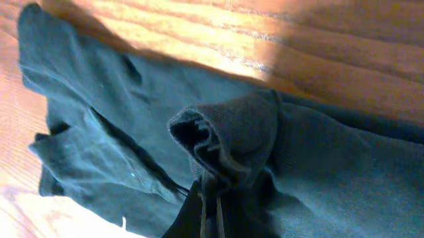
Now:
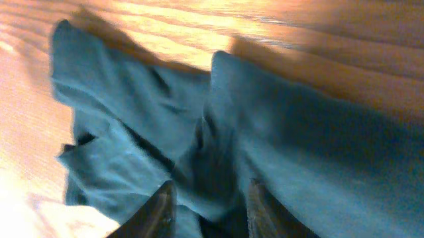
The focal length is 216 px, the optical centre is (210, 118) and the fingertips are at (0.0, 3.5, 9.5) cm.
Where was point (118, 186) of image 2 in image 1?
[92, 175]
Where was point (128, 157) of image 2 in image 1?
[102, 146]
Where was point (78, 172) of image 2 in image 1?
[52, 161]
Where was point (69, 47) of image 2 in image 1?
[38, 32]
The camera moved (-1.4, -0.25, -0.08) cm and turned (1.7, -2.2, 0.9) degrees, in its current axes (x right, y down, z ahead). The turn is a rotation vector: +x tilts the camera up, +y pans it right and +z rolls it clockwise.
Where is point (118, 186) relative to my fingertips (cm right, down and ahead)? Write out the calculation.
Match in image 1: (92, 175)
Lens distortion: small
Corrected for the turn = (92, 175) rotated by (-1.7, 2.2, -0.9) degrees = (103, 182)
Shift in x = 103 - 118 = -15 px
Pixels from centre = 103 - 210 = -107 px
Depth = (focal length · move right - pixels from centre · move ahead) / shift = (216 · (-1.4) - (-107) · (-0.08)) / (-15) = (-302.4 - 8.56) / (-15) = -310.96 / (-15) = 20.7 cm
Right of the camera = (x - centre x) · depth / focal length = (118 - 210) · 20.7 / 216 = -8.8 cm
Down from the camera = (y - centre y) · depth / focal length = (186 - 118) · 20.7 / 216 = 6.5 cm
From the fingertips = (right, down, depth) - fingertips = (-8.8, 6.5, 20.7) - (0.0, 3.5, 9.5) = (-8.8, 3.0, 11.2) cm
Between the fingers? no
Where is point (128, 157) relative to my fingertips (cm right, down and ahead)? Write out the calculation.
Match in image 1: (102, 146)
Lens distortion: small
Corrected for the turn = (102, 146) rotated by (-1.7, 2.2, -0.9) degrees = (112, 154)
Shift in x = 112 - 128 = -16 px
Pixels from centre = 112 - 210 = -98 px
Depth = (focal length · move right - pixels from centre · move ahead) / shift = (216 · (-1.4) - (-98) · (-0.08)) / (-16) = (-302.4 - 7.84) / (-16) = -310.24 / (-16) = 19.4 cm
Right of the camera = (x - centre x) · depth / focal length = (128 - 210) · 19.4 / 216 = -7.4 cm
Down from the camera = (y - centre y) · depth / focal length = (157 - 118) · 19.4 / 216 = 3.5 cm
From the fingertips = (right, down, depth) - fingertips = (-7.4, 3.5, 19.4) - (0.0, 3.5, 9.5) = (-7.4, 0.0, 9.9) cm
Between the fingers? no
